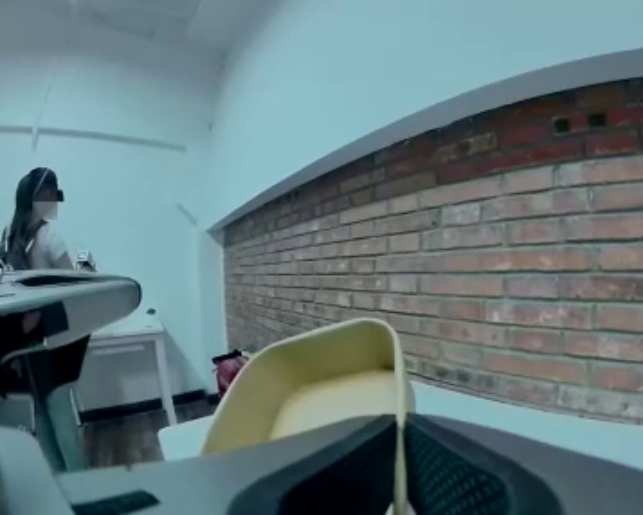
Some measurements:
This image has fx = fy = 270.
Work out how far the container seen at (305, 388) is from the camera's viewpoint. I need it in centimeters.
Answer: 17.7
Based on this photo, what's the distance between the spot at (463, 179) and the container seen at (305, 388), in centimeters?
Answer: 61.1
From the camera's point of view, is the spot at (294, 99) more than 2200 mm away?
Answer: Nope.
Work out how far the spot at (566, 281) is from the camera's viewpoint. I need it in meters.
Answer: 0.382
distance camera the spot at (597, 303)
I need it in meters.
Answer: 0.328
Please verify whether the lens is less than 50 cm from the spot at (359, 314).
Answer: Nope.
